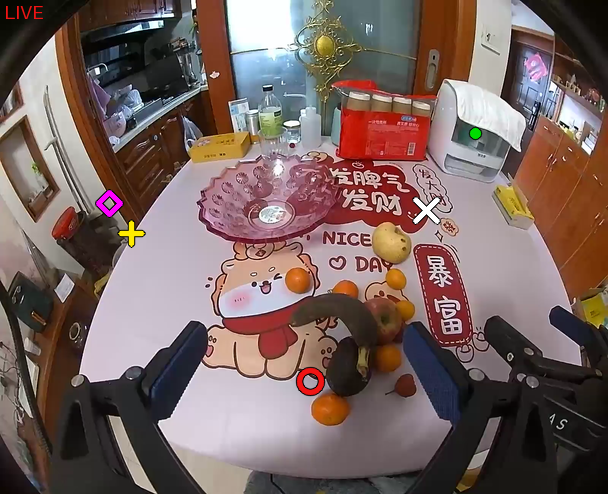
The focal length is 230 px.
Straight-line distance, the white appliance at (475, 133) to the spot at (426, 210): 32.2 centimeters.
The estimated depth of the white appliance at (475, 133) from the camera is 46.4 centimeters.
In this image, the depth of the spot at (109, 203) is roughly 101.0 centimeters.
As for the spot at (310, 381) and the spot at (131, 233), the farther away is the spot at (131, 233).
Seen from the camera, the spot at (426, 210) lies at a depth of 48.9 centimeters.
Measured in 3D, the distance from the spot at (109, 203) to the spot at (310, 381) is 145.4 centimeters.
